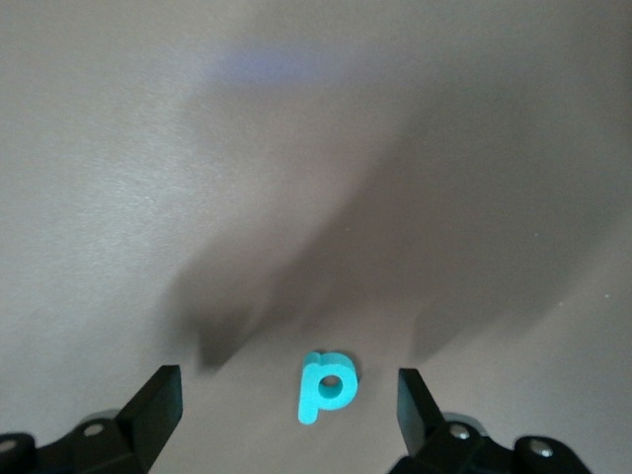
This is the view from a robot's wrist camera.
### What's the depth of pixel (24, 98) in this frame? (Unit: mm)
135

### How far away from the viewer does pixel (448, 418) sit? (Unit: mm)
181

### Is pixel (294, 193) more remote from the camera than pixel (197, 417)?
Nope.

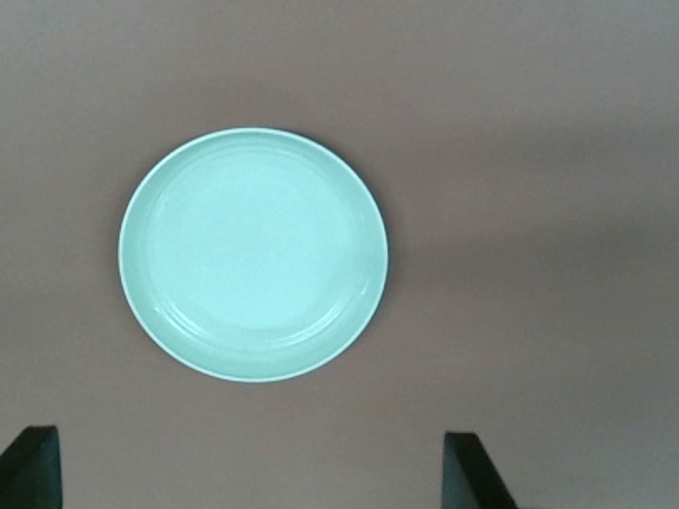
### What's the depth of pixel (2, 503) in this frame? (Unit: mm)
121

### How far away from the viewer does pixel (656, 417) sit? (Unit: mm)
572

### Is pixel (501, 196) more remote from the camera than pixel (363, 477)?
Nope.

